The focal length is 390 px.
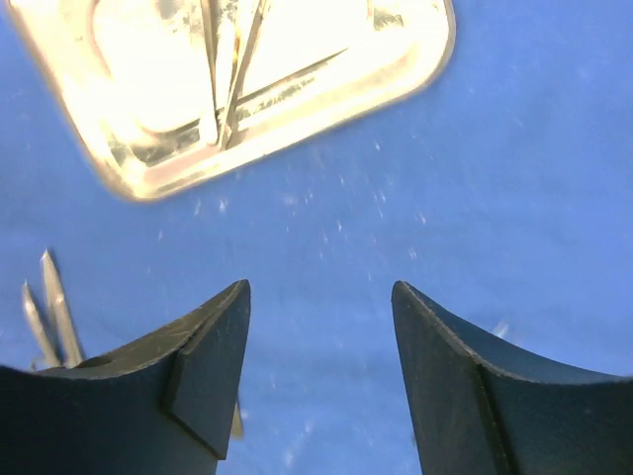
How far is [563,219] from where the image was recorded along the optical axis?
23.8cm

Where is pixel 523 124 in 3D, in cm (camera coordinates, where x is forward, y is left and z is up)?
(22.4, -11.6, 6.9)

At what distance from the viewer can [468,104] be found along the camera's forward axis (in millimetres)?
225

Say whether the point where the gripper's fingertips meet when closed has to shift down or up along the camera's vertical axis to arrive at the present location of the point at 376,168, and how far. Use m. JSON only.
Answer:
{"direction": "up", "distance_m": 0.065}

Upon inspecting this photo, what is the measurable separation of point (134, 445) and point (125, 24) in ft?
0.85

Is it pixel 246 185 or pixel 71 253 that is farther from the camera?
pixel 71 253

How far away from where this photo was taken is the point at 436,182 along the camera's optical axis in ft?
0.80

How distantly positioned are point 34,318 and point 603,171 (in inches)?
16.87

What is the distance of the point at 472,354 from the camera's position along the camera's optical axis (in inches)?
3.05

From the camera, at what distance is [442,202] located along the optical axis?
246 millimetres

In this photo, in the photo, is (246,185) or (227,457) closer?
(246,185)

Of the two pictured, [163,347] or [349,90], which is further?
[349,90]

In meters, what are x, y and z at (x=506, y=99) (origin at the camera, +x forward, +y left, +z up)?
(0.221, -0.105, 0.083)

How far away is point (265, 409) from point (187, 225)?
0.17m

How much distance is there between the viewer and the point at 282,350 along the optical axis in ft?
0.97

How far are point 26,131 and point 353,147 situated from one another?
0.756ft

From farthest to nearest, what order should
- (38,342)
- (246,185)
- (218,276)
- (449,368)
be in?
1. (38,342)
2. (218,276)
3. (246,185)
4. (449,368)

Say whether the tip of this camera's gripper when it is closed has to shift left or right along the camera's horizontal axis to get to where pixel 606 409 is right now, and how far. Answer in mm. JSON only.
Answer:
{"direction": "right", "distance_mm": 32}

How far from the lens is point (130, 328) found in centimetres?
31.3

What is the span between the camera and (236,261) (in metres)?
0.28

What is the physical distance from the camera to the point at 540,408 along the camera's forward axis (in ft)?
0.16

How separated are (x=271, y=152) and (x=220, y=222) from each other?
62 mm

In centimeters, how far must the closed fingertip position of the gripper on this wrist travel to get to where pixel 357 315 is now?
13.4

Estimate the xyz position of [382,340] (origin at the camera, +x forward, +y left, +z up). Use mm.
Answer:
(280, -42, -70)

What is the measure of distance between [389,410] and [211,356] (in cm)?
24.6

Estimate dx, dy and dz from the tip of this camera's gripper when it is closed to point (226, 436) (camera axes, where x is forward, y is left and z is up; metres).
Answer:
(-0.037, 0.027, -0.038)

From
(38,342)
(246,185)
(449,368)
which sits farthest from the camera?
(38,342)
